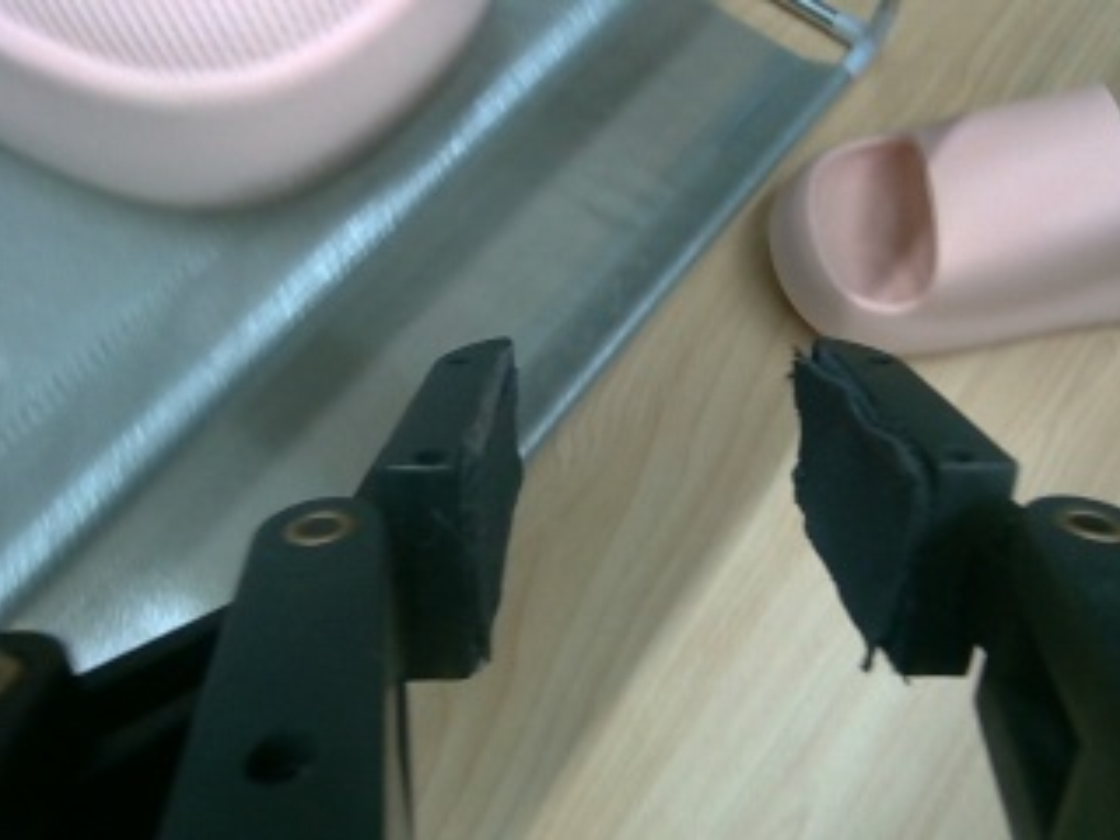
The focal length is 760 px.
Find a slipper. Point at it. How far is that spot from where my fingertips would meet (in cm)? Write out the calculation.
Where the fingertips would meet: at (646, 387), depth ≈ 10.8 cm
Slipper: at (1027, 218), depth ≈ 29.1 cm
Forward = object depth − fingertip depth = 29.1 − 10.8 = 18.3 cm
Right of the fingertips ≈ 15.5 cm
Down from the fingertips ≈ -7.3 cm
Total distance = √(forward² + right² + down²) = √(18.3² + 15.5² + (-7.3)²) = 25.1 cm
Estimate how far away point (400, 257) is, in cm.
34.1
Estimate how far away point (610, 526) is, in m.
0.305
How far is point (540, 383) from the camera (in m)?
0.324
